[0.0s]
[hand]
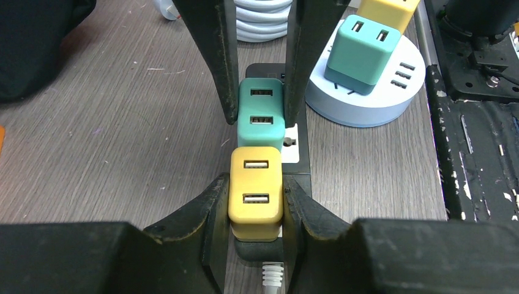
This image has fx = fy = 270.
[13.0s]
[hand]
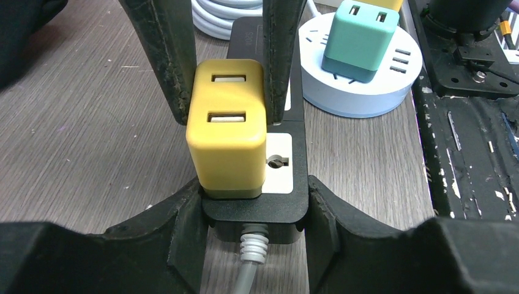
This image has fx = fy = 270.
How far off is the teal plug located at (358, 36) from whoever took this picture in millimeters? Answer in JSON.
{"estimate_mm": 173}
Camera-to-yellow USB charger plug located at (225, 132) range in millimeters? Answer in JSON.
{"estimate_mm": 82}
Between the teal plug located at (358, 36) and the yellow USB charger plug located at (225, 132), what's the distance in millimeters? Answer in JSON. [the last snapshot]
{"estimate_mm": 137}
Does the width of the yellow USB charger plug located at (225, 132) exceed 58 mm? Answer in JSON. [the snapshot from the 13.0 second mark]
{"estimate": false}
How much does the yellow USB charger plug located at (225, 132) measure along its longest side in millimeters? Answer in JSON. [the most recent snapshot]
{"estimate_mm": 55}
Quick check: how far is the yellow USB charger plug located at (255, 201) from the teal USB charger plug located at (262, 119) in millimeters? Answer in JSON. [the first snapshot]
{"estimate_mm": 45}
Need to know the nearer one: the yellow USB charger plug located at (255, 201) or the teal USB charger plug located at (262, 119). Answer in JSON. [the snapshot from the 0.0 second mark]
{"estimate": "yellow USB charger plug"}
